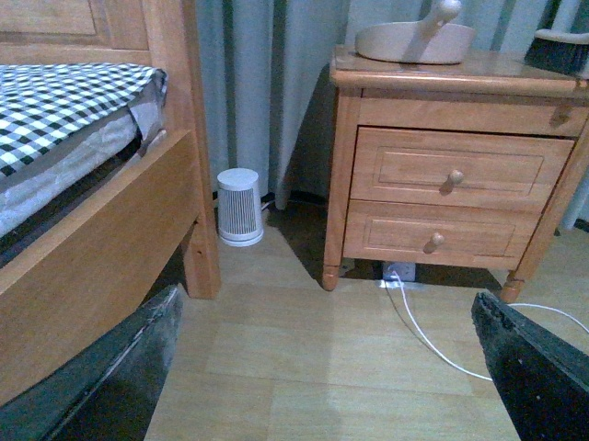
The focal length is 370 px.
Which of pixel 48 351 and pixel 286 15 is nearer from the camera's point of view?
pixel 48 351

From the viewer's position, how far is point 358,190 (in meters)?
0.730

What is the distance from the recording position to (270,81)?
1.009m

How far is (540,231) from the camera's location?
73.7cm

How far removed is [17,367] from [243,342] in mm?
520

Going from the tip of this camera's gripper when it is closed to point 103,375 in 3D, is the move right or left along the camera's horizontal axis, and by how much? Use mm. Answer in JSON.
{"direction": "left", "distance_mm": 45}

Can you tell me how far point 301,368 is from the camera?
2.337ft

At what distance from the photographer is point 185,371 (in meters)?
0.702

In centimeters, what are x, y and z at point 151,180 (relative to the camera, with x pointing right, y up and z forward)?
(-19.1, 6.0, 49.2)

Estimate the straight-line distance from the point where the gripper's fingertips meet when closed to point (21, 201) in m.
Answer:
0.328

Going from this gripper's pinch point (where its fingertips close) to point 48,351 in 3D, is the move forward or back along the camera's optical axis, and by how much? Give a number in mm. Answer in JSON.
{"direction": "forward", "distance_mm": 206}

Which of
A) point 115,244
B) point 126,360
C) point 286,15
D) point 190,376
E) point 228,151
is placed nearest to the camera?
point 126,360

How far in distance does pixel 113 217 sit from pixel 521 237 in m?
0.752

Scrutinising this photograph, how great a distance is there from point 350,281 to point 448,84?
51.6 centimetres

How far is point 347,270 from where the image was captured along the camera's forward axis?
96.9 centimetres

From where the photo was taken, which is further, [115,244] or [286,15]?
[286,15]

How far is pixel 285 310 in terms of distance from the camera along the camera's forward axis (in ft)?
2.766

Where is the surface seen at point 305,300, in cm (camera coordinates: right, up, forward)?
(2.7, -17.9, 87.1)

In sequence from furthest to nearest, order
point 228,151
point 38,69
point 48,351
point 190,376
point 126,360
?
point 228,151, point 190,376, point 38,69, point 48,351, point 126,360

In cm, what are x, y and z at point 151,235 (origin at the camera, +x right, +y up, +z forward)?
(-19.1, -1.4, 49.2)

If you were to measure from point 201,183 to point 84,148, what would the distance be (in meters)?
0.287

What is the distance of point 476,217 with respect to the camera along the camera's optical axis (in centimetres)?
73.5

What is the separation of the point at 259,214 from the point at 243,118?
0.273 metres

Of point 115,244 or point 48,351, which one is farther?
point 115,244

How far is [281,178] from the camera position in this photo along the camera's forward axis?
1.128 meters

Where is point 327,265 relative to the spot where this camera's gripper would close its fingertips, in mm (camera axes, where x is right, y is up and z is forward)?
(67, -71, 736)

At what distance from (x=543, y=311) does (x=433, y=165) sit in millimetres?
484
